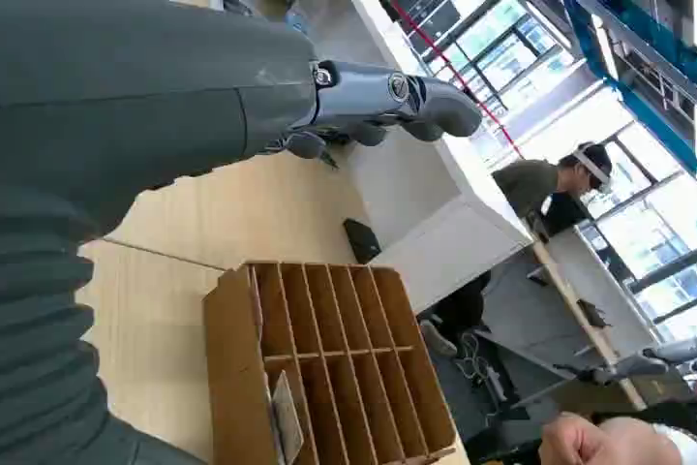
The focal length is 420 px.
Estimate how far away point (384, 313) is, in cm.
44.3
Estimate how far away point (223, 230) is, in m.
0.515
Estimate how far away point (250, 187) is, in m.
0.614
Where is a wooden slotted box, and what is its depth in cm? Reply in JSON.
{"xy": [344, 343], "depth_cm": 39.9}
